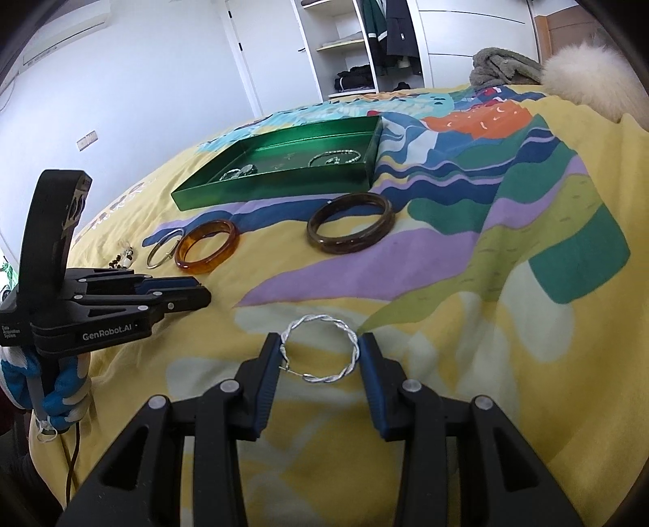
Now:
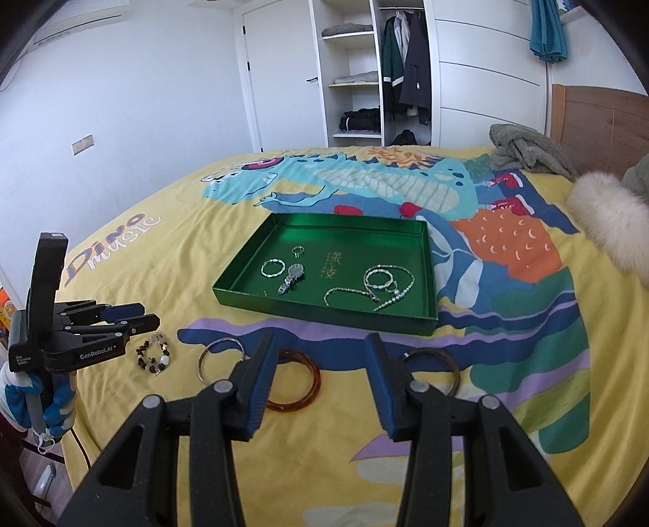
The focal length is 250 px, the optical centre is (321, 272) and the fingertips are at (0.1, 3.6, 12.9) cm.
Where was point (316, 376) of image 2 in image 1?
[231, 237]
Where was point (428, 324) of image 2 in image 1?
[367, 182]
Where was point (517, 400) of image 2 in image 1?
[483, 230]
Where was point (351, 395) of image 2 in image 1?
[259, 246]
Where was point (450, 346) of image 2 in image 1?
[386, 190]
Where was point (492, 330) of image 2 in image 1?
[445, 177]
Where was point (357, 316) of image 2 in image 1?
[292, 186]
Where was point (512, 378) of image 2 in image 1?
[477, 218]
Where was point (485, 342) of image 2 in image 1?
[435, 185]
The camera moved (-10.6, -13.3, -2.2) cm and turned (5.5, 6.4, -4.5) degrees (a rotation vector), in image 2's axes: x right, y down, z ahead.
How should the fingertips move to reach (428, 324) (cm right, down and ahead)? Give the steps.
Same point in image 1: (367, 182)
Lens distortion: too large to triangulate
Depth by eye ~ 26.1 cm
Right of the camera ~ 12.2 cm
Down from the camera ~ 5.9 cm
From the fingertips = (right, down, depth) - fingertips = (12.2, 5.9, 26.1) - (0.1, 3.6, 12.9) = (12.1, 2.3, 13.2) cm
Between the fingers? no
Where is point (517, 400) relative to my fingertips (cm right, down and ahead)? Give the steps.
Same point in image 1: (483, 230)
Lens distortion: too large to triangulate
Depth by eye ~ 16.7 cm
Right of the camera ~ 19.7 cm
Down from the camera ~ 12.9 cm
From the fingertips = (right, down, depth) - fingertips = (19.7, 12.9, 16.7) - (0.1, 3.6, 12.9) = (19.6, 9.3, 3.8) cm
Between the fingers? no
